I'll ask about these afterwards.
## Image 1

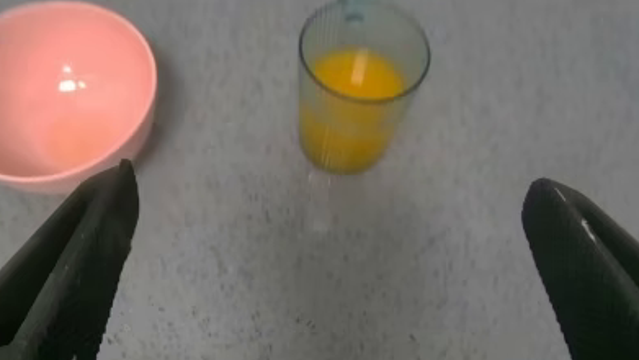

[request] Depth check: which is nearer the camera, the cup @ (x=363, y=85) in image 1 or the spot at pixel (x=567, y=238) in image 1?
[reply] Closer: the spot at pixel (x=567, y=238) in image 1
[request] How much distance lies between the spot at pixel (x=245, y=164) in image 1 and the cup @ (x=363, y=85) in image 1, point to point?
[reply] About 11.1 cm.
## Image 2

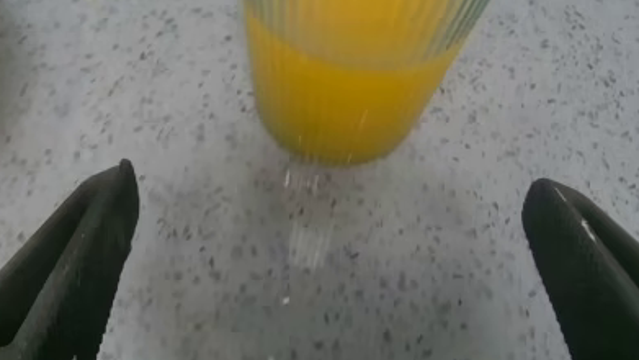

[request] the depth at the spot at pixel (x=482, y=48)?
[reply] About 25.4 cm.
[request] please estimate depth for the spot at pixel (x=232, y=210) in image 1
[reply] Roughly 40.0 cm from the viewpoint.
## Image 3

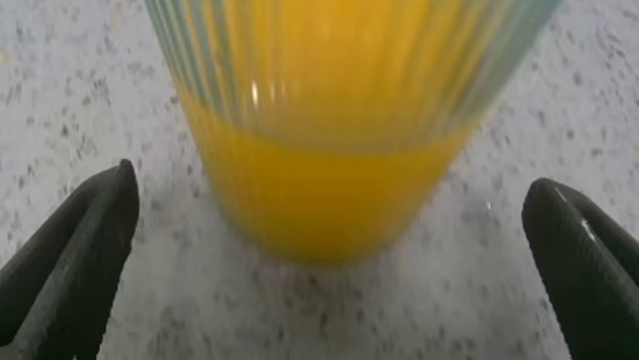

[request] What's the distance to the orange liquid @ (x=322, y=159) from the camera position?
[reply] 10.0 cm, roughly.
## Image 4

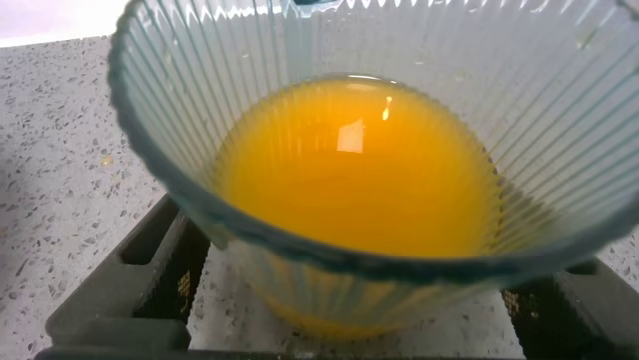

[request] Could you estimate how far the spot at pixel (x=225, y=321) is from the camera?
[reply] I'd say 12.5 cm.
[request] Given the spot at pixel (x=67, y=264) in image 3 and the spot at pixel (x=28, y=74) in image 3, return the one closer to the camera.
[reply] The spot at pixel (x=67, y=264) in image 3 is nearer the lens.
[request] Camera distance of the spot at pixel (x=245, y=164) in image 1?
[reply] It's about 41.9 cm away.
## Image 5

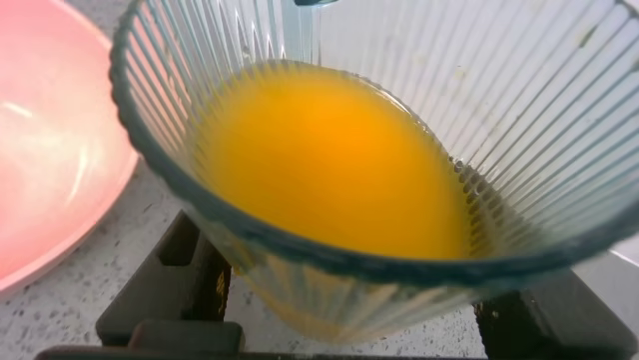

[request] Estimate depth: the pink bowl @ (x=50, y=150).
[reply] The pink bowl @ (x=50, y=150) sits about 15.5 cm away.
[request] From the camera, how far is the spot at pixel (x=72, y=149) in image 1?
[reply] Its depth is about 39.9 cm.
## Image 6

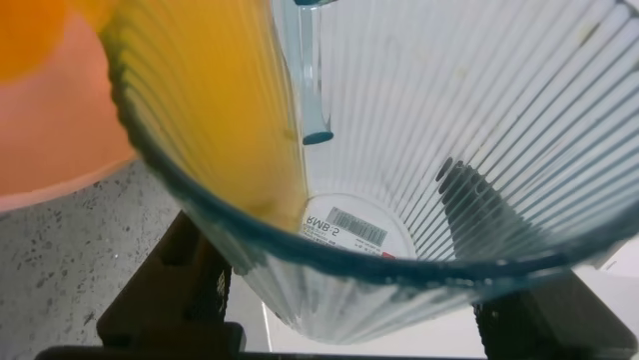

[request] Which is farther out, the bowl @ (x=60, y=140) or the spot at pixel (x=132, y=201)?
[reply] I think the spot at pixel (x=132, y=201).
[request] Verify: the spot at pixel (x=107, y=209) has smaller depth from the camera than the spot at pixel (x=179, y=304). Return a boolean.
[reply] False
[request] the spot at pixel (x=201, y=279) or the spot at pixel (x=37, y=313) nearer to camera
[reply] That would be the spot at pixel (x=201, y=279).
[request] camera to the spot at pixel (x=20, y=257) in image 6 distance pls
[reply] The spot at pixel (x=20, y=257) in image 6 sits about 13.1 cm away.
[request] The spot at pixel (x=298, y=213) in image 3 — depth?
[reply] Roughly 12.3 cm.
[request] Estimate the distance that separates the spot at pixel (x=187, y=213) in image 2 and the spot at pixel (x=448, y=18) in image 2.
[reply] The distance is about 11.6 cm.
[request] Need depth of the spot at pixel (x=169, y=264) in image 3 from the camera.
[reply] Maybe 15.4 cm.
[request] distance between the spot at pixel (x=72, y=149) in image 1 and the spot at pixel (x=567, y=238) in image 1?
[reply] Roughly 37.9 cm in a straight line.
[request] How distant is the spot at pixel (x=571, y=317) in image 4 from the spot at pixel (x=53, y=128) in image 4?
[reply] Somewhere around 23.4 cm.
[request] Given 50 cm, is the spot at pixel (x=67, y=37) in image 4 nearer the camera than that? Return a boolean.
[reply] True
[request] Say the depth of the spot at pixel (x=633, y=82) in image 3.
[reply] Looks like 20.5 cm.
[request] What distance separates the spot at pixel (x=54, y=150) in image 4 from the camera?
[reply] Roughly 16.8 cm from the viewpoint.
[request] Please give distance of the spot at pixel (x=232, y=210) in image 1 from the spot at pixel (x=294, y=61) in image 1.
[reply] About 15.1 cm apart.
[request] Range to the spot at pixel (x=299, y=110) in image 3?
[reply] Maybe 8.7 cm.
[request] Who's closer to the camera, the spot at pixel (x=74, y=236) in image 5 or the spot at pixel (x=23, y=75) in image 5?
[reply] The spot at pixel (x=74, y=236) in image 5 sits closer.
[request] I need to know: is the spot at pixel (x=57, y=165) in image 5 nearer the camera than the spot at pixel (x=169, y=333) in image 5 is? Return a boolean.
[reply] False
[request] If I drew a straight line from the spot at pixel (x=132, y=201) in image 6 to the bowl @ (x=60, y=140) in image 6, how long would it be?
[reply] Close to 12.5 cm.
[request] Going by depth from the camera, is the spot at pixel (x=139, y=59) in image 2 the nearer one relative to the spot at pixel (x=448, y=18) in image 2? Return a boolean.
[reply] False
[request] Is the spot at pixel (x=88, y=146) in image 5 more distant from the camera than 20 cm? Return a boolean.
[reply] False
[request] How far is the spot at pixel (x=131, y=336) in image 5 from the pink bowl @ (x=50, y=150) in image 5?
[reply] approx 14.0 cm
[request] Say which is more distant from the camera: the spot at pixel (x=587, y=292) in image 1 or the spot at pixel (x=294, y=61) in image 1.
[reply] The spot at pixel (x=294, y=61) in image 1 is further.
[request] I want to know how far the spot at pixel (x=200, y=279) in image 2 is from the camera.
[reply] Somewhere near 18.9 cm.
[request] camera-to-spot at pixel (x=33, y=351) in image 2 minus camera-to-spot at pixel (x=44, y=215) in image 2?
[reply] Looks like -12.4 cm.
